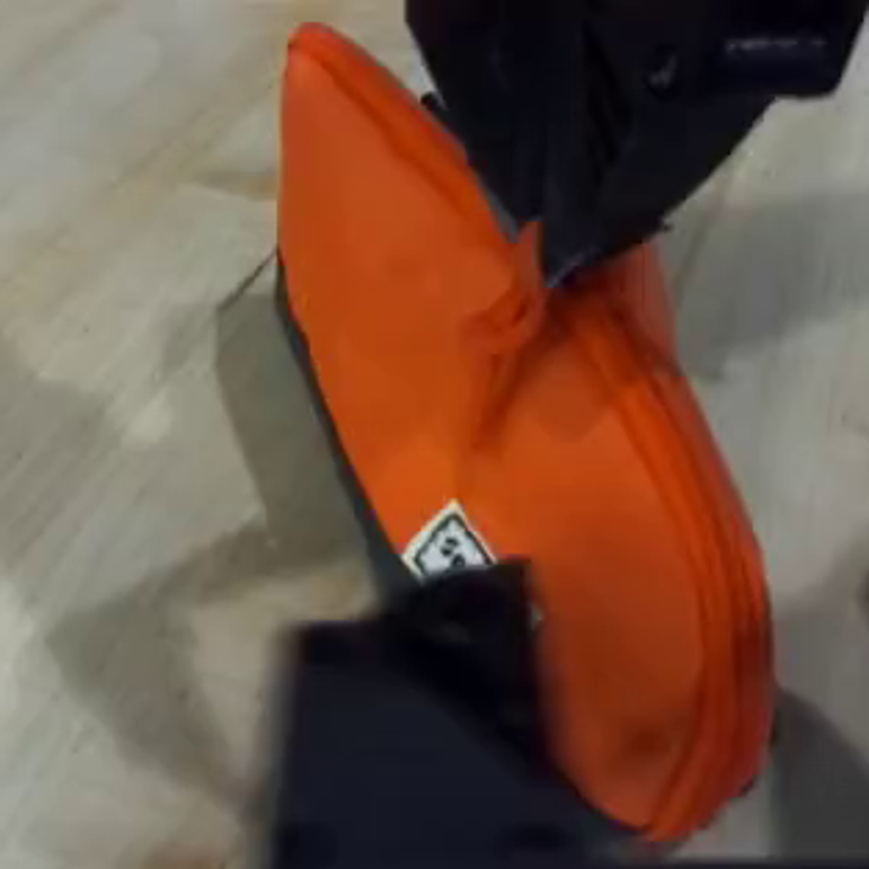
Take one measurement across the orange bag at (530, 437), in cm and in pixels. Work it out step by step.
Physical span ≈ 19.2 cm
Edge pixels: (386, 72), (686, 831)
Apparent span = √((686 − 386)² + (831 − 72)²) = 816 px
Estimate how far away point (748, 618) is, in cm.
18.9
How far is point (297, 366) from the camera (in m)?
0.32
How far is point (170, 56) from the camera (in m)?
0.41
